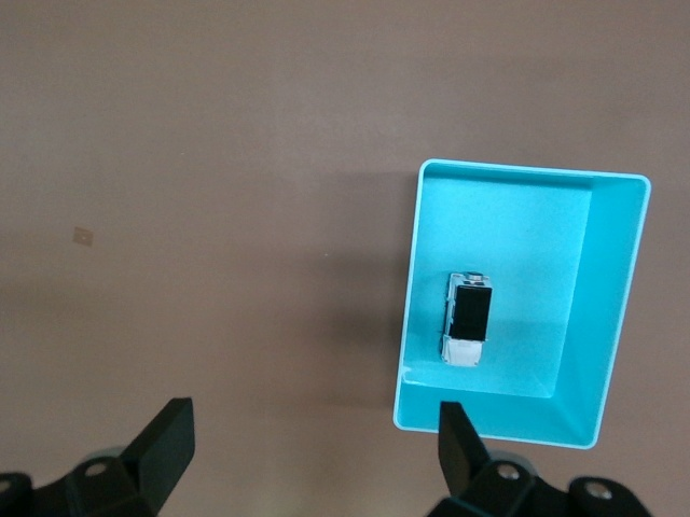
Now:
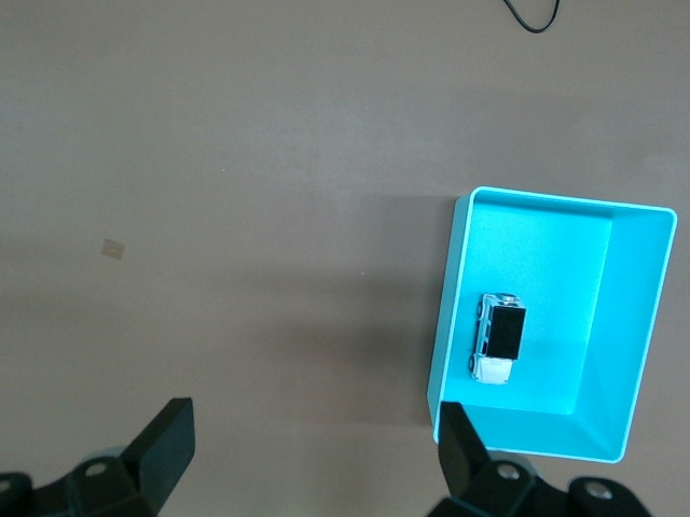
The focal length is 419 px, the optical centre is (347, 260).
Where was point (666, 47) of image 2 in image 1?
out of view
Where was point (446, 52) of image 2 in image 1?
[403, 18]
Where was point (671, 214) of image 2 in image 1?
[643, 182]
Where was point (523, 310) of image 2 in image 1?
[489, 290]
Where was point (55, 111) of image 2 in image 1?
[18, 102]
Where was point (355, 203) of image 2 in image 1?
[315, 182]
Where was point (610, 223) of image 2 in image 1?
[588, 194]
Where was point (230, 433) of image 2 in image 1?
[204, 415]
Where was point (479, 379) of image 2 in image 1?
[448, 362]
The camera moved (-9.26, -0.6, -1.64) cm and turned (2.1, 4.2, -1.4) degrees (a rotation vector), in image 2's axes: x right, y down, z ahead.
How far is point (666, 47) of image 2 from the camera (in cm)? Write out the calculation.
In image 1: out of view, so can't triangulate
Depth by eye ≈ 54.6 cm
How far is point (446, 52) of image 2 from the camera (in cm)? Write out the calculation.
In image 1: (403, 18)
Lens distortion: small
Without the rotation = (403, 18) rotated by (-2.1, -4.2, 1.4) degrees = (377, 41)
Parallax in x = 377 - 446 = -69 px
Pixels from centre = 377 - 347 = 30 px
Depth = (focal length * move right - pixels from centre * move ahead) / parallax = (419 * (-9.26) - 30 * (-1.64)) / (-69) = (-3879.94 - (-49.2)) / (-69) = -3830.74 / (-69) = 55.5 cm
